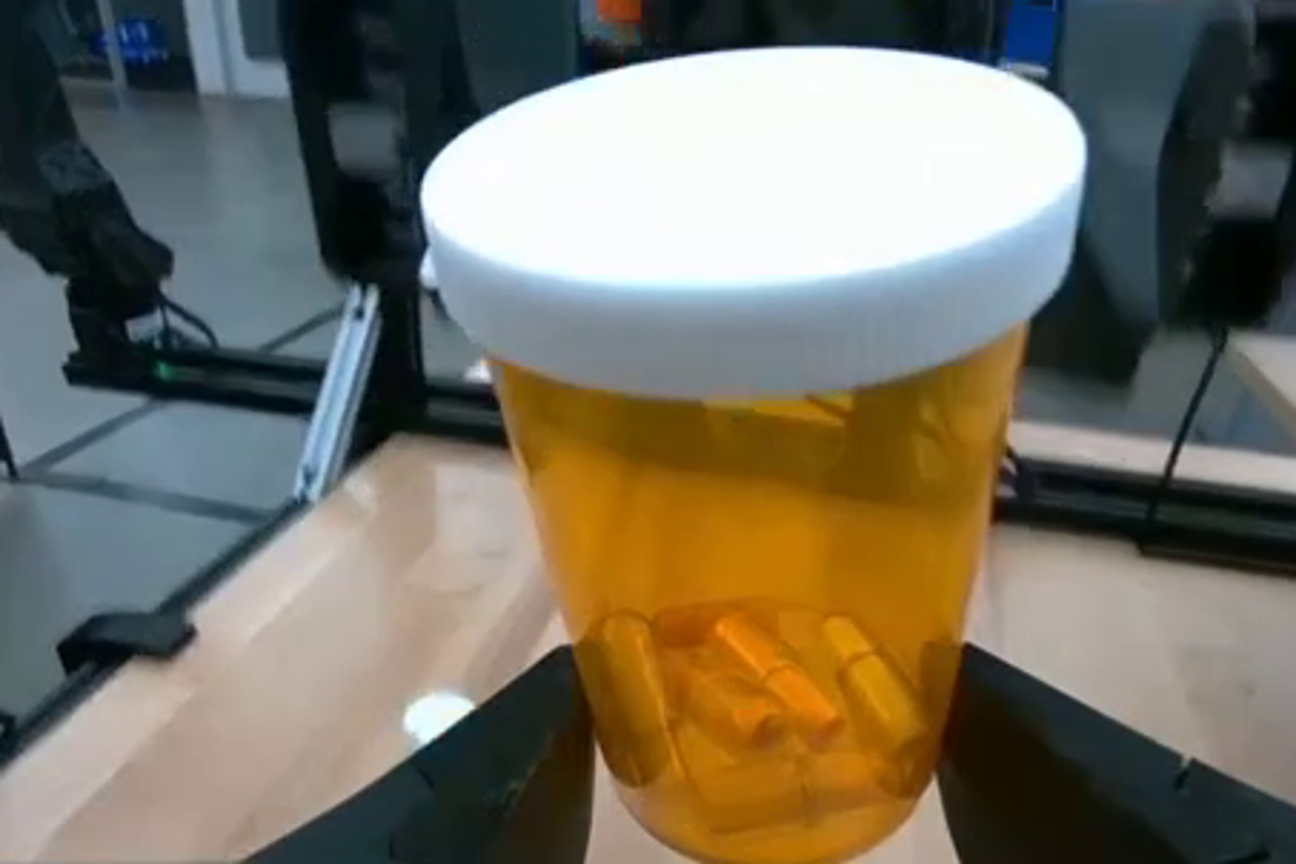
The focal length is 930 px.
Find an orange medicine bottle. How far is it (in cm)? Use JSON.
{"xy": [750, 230], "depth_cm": 5.2}
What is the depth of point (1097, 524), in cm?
60.1
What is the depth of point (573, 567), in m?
0.07
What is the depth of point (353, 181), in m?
0.17
